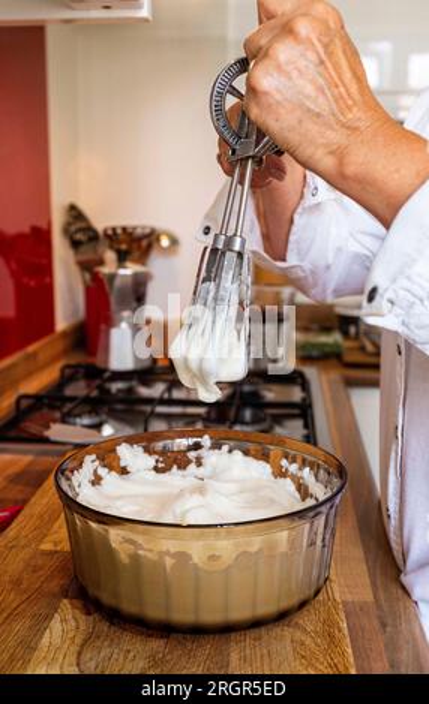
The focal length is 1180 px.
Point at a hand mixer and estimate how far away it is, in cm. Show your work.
Pixel: (222, 258)
Endpoints: (207, 399), (246, 60)
Size in pixels = √((246 - 207)² + (399 - 60)²) = 341 px
Physical size ≈ 23.1 cm
Depth = focal length × physical size / size in pixels = 1180 × 23.1 / 341 = 79.9 cm
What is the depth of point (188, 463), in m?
0.98
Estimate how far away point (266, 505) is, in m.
0.89
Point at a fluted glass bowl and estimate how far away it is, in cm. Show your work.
Pixel: (206, 551)
Endpoints: (74, 554), (332, 533)
Size in pixels = √((332 - 74)² + (554 - 533)²) = 259 px
Physical size ≈ 17.8 cm
Depth = focal length × physical size / size in pixels = 1180 × 17.8 / 259 = 81.1 cm
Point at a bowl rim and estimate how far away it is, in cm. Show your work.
Pixel: (201, 435)
Endpoints: (54, 480), (345, 471)
Size in pixels = √((345 - 54)² + (480 - 471)²) = 291 px
Physical size ≈ 23.1 cm
Depth = focal length × physical size / size in pixels = 1180 × 23.1 / 291 = 93.7 cm
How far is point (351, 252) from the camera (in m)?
1.08
